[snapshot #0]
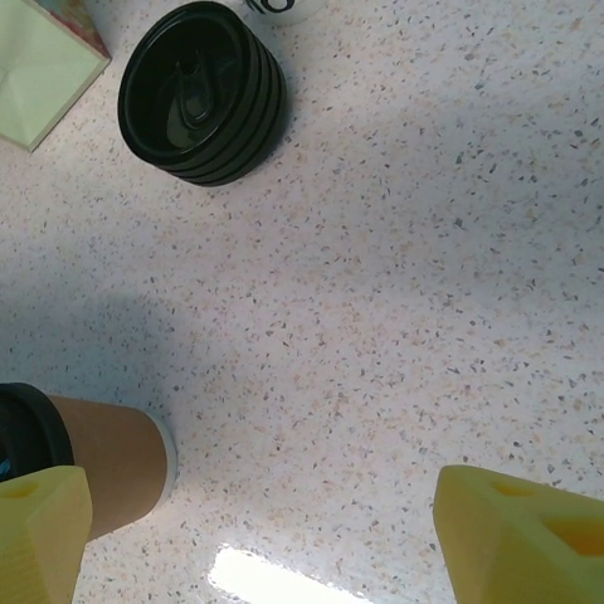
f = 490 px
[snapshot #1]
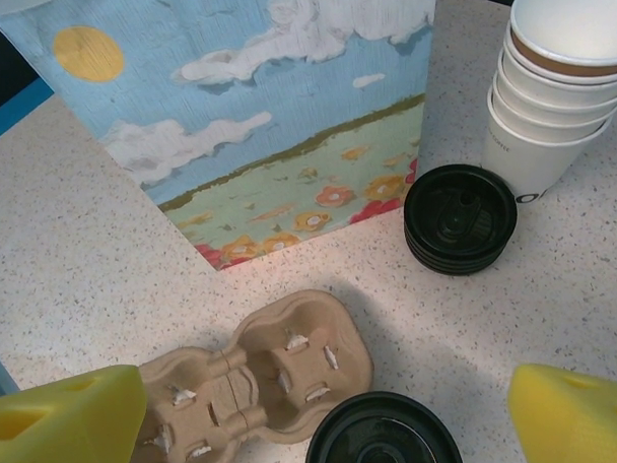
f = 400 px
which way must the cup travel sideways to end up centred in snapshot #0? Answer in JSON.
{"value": "right"}
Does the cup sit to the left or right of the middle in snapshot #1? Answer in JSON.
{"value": "right"}
